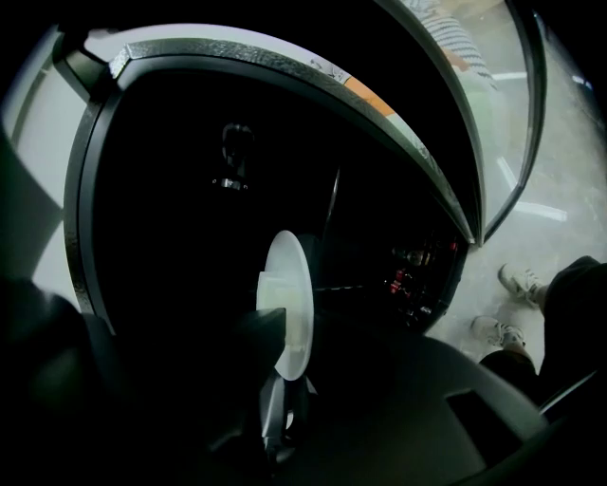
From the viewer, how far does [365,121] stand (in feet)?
0.25

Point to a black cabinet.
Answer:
(190,191)

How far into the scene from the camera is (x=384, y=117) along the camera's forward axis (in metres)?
0.08

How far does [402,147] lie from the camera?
3.71 inches

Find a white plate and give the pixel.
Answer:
(286,284)

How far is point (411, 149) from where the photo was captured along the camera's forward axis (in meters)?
0.10
